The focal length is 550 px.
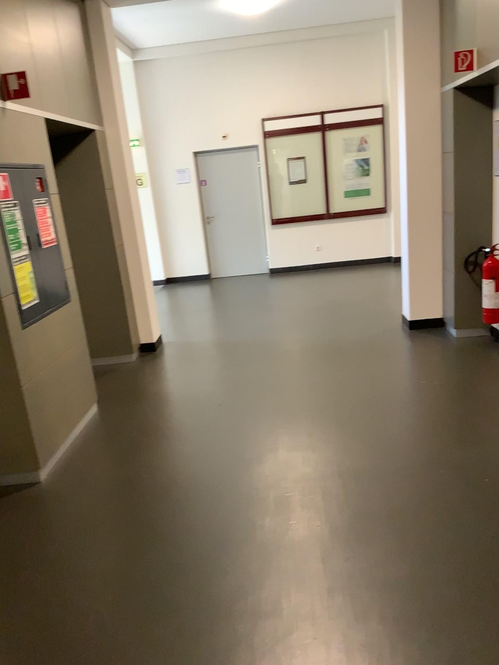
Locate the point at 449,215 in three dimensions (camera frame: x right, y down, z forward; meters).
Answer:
(1.69, -0.92, 4.65)

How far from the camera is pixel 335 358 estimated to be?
4707mm

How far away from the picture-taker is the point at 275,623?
2010 millimetres

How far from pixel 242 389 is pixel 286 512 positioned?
1.66 meters

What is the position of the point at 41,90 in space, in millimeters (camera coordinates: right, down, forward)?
(-1398, -1585, 3738)

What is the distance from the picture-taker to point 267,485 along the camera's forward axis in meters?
2.89

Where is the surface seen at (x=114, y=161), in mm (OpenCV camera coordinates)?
(-1177, -1442, 4855)

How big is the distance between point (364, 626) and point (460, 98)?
13.1ft

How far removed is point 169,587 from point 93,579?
0.35 metres

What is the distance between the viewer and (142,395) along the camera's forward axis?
14.2 ft

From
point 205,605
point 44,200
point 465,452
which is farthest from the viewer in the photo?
point 44,200

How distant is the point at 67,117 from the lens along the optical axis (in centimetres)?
414

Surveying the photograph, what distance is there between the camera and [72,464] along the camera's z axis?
3320mm

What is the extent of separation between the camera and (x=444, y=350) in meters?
4.57

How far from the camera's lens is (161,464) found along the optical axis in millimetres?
3211

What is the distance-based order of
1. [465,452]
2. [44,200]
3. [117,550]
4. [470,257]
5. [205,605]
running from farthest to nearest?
[470,257] → [44,200] → [465,452] → [117,550] → [205,605]

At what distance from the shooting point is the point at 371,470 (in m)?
2.94

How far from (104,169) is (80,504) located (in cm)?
300

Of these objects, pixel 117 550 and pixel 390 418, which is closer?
pixel 117 550

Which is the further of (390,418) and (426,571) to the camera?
(390,418)

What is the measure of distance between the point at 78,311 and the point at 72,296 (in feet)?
0.46

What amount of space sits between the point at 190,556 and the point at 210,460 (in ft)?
2.75

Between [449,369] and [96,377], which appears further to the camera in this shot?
[96,377]
